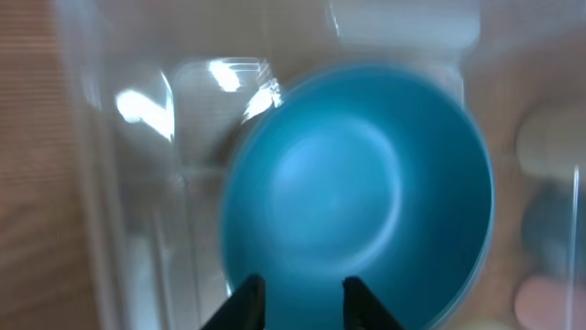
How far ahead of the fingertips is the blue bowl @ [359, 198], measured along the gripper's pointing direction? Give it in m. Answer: around 0.13 m
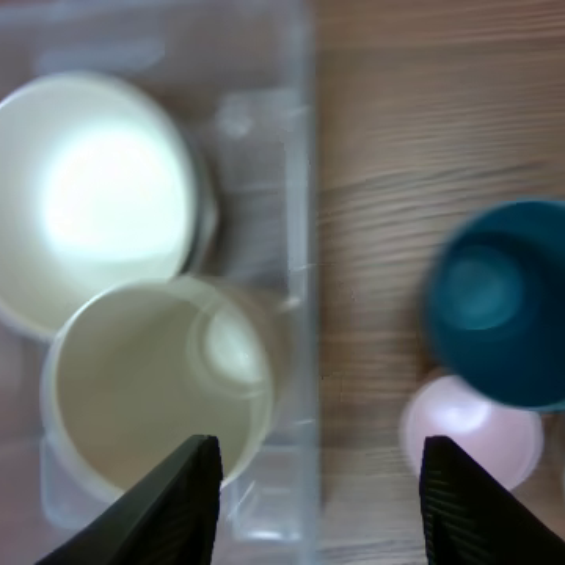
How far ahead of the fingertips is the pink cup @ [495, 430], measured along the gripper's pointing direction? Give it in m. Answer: around 0.19 m
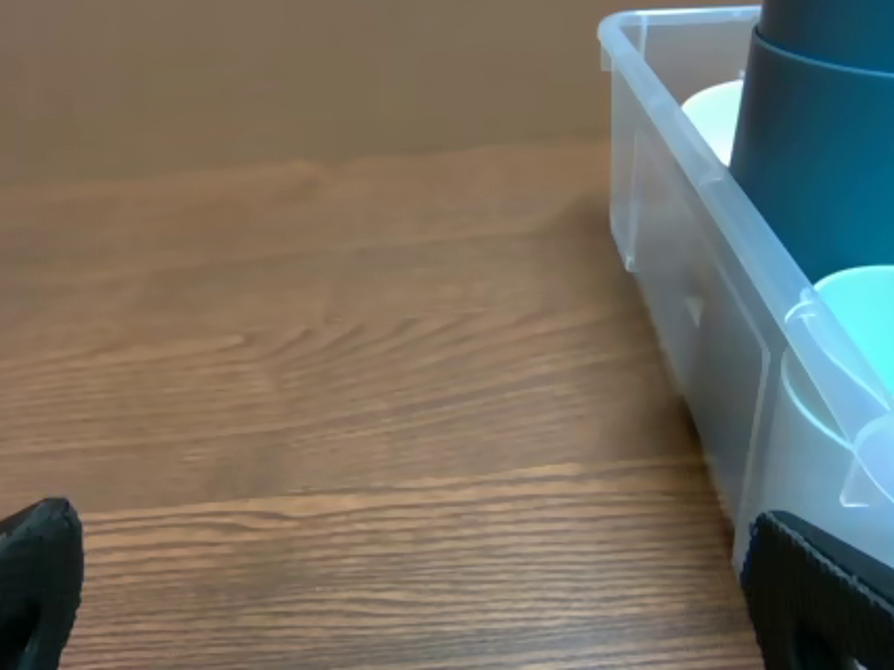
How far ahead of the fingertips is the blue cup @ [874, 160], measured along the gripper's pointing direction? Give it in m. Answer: around 0.14 m
